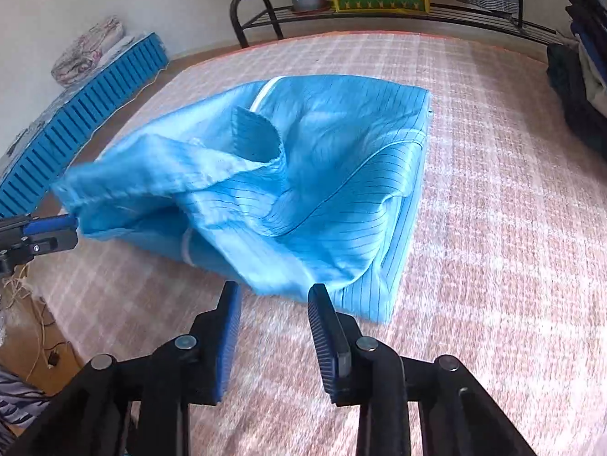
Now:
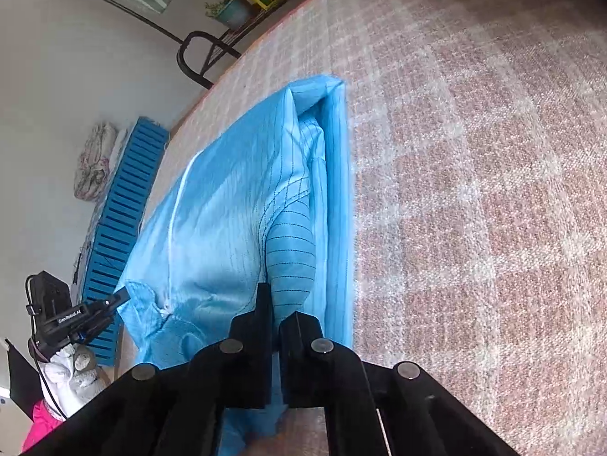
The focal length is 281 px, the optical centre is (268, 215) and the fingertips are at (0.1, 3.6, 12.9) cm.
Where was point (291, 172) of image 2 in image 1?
[421, 129]
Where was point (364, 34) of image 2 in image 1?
[447, 87]
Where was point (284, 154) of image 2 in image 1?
[419, 118]
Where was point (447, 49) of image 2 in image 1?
[503, 134]
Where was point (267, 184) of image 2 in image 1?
[402, 123]
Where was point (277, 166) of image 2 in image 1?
[413, 120]
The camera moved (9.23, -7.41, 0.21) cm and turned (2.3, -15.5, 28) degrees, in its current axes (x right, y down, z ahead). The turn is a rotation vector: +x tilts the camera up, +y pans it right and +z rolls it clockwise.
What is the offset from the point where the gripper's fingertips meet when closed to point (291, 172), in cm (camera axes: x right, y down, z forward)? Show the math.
Same point in image 1: (421, 129)
Lens distortion: too large to triangulate
Depth by eye ≈ 14.1 cm
Right of the camera = (x − centre x) × depth / focal length = (291 − 268) × 14.1 / 281 = 1.2 cm
Down from the camera = (y − centre y) × depth / focal length = (172 − 215) × 14.1 / 281 = -2.2 cm
Offset = (right, down, depth) − fingertips = (1.2, -2.2, 14.1) − (0.1, 3.6, 12.9) = (1.1, -5.8, 1.2) cm
If I closed now, would that point be between the fingertips? no
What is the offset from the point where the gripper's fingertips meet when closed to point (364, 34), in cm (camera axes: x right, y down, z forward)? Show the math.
Same point in image 1: (447, 87)
Lens distortion: too large to triangulate
Depth by eye ≈ 21.7 cm
Right of the camera ≈ 9.3 cm
Down from the camera ≈ -17.4 cm
Offset = (right, down, depth) − fingertips = (9.3, -17.4, 21.7) − (0.1, 3.6, 12.9) = (9.2, -21.0, 8.8) cm
If I closed now, would that point be between the fingertips? no
